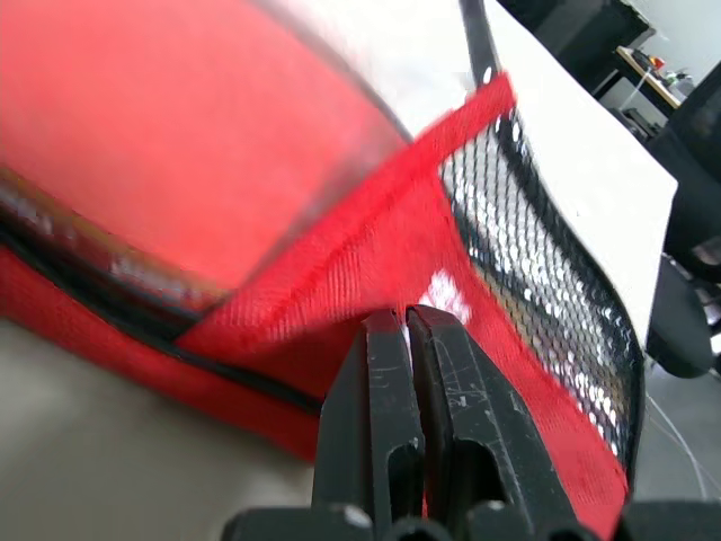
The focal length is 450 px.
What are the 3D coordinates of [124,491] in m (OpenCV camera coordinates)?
(-0.044, 0.041, 0.083)

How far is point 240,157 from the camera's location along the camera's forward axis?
0.353ft

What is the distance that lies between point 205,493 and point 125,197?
0.207 feet

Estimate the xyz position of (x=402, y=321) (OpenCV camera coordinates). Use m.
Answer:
(0.010, 0.011, 0.104)

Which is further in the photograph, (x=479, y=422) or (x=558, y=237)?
(x=558, y=237)

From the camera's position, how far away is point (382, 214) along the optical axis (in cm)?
10.6

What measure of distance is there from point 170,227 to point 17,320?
33 millimetres

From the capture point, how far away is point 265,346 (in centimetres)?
9.1

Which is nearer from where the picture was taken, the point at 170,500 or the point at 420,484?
the point at 420,484

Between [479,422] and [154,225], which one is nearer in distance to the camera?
[479,422]

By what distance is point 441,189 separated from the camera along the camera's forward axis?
4.75 inches

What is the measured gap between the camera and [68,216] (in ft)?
0.28

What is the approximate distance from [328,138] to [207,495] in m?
0.09

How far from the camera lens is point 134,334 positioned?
8.5 cm

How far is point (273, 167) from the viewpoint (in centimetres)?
11.1

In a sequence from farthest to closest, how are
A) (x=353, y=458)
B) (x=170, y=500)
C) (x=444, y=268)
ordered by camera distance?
(x=444, y=268)
(x=170, y=500)
(x=353, y=458)

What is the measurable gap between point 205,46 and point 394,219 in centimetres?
6.6

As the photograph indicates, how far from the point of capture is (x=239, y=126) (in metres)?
0.11

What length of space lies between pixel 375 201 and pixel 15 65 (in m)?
0.08

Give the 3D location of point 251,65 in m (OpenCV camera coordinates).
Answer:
(-0.029, -0.057, 0.118)

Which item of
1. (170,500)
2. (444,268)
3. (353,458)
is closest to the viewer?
(353,458)

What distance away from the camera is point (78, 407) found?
8.5cm

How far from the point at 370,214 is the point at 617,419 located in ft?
0.38
